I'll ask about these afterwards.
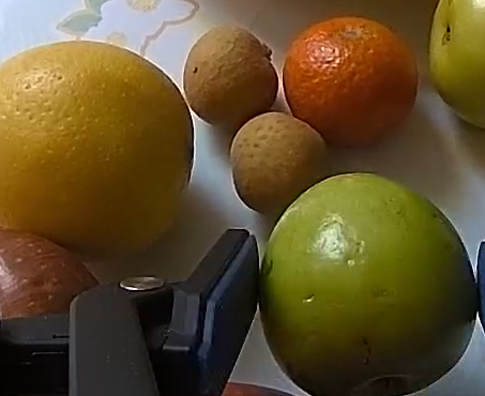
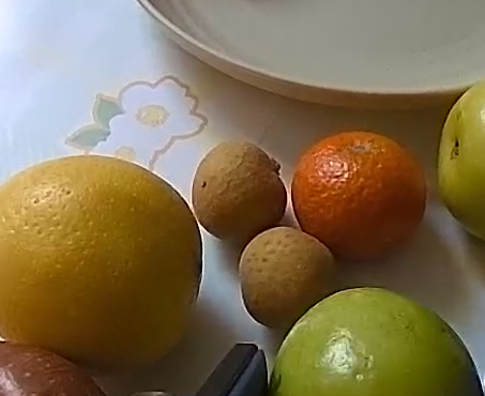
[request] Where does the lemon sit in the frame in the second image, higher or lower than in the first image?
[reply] lower
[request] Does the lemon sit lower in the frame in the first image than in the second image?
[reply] no
